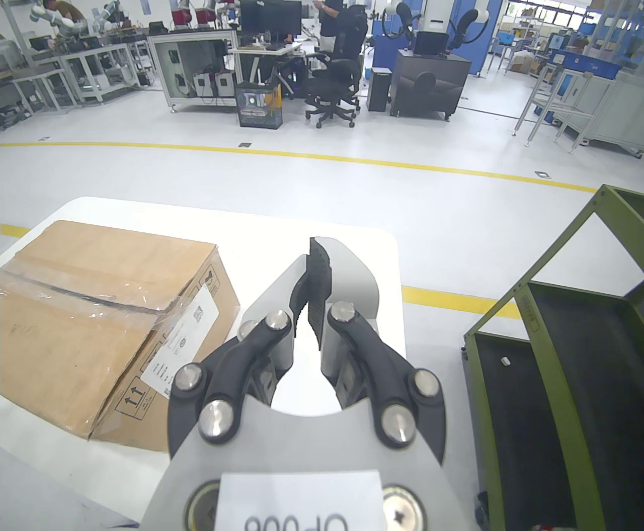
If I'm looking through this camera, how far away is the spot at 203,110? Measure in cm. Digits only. 247.2
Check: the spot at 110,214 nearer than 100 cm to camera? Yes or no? Yes.
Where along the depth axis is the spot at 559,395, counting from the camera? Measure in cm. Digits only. 43.0
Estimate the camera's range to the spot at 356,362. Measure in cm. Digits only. 7.7
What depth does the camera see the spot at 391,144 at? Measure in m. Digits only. 1.983
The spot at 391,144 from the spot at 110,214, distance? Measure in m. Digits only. 2.024
